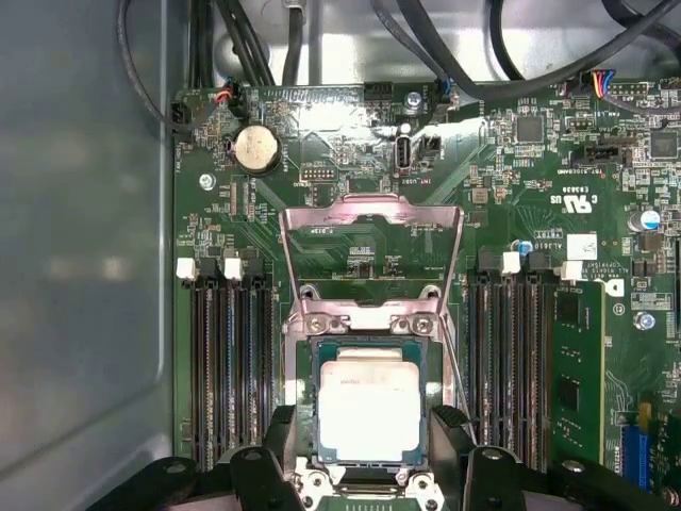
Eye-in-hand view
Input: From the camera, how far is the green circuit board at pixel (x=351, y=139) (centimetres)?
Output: about 19.2 cm
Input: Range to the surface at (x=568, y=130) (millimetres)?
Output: about 186 mm
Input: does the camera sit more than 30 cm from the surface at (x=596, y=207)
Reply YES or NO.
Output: NO
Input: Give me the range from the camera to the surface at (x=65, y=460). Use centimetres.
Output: about 12.8 cm
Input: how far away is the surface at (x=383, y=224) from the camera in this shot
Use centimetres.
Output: about 19.0 cm
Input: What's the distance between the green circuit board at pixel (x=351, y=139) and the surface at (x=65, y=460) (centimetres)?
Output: about 16.0 cm
